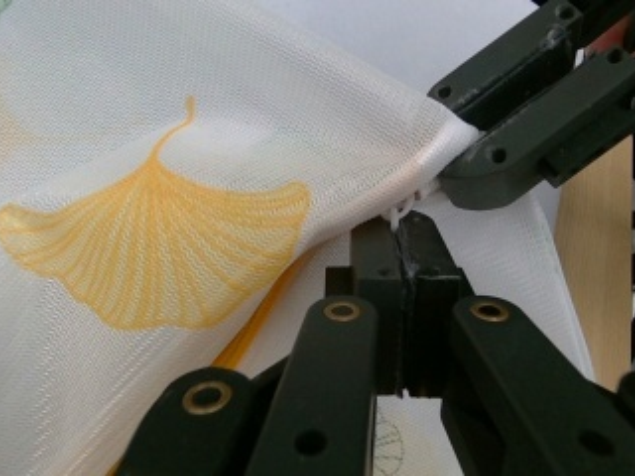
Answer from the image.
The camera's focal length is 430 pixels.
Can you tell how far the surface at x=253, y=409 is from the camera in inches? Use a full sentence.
The depth of the surface at x=253, y=409 is 2.4 in.
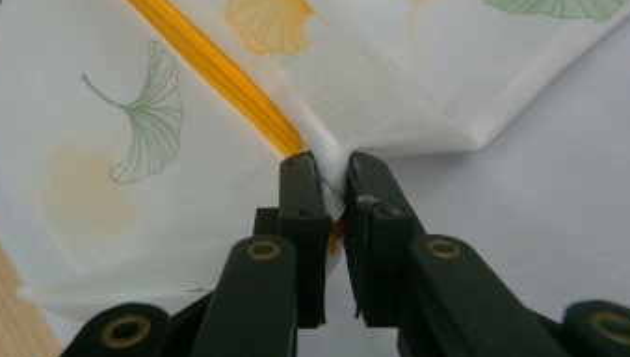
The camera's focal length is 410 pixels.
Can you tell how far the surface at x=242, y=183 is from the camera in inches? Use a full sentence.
The depth of the surface at x=242, y=183 is 6.1 in.
